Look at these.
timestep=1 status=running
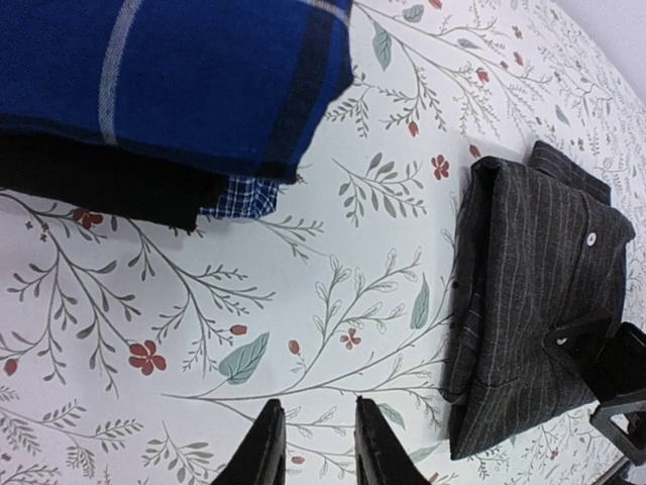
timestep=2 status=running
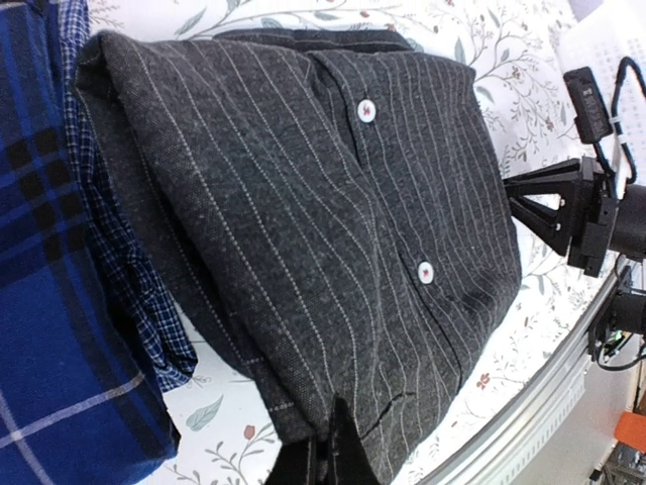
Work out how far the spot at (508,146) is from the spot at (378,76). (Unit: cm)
Roughly 18.4 cm.
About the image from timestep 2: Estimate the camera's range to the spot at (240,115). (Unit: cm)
Roughly 11.9 cm from the viewpoint.
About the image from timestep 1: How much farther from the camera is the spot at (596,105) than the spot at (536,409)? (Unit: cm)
Looks like 11.8 cm.
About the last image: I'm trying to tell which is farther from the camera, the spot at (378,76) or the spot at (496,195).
I think the spot at (496,195).
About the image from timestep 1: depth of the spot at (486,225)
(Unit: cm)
Maybe 20.2 cm.
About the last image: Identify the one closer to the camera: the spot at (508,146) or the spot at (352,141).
The nearer one is the spot at (352,141).
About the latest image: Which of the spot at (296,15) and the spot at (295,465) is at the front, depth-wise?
the spot at (295,465)
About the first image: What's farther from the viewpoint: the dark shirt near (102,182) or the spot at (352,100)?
The spot at (352,100) is further.
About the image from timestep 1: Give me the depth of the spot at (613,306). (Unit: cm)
Looks like 26.6 cm.
